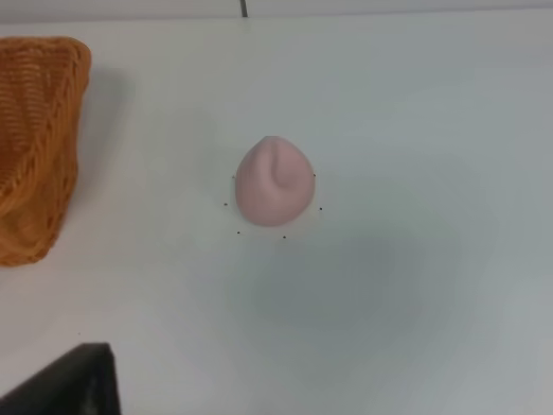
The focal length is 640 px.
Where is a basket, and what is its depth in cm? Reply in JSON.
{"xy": [43, 71], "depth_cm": 53.1}
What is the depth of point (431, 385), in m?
0.407
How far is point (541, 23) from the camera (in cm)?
68.4
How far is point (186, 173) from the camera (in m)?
0.545
